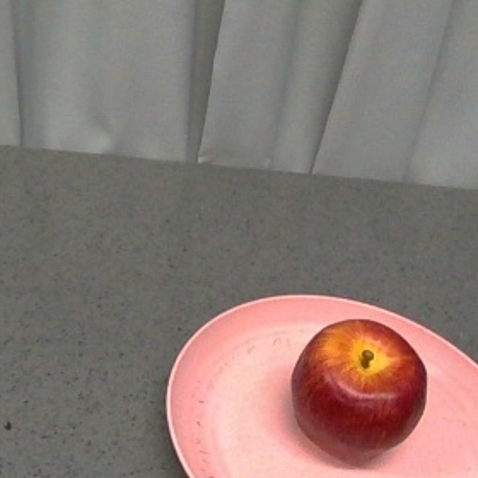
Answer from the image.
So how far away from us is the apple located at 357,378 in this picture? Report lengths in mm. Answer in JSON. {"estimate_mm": 392}
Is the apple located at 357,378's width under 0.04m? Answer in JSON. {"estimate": false}
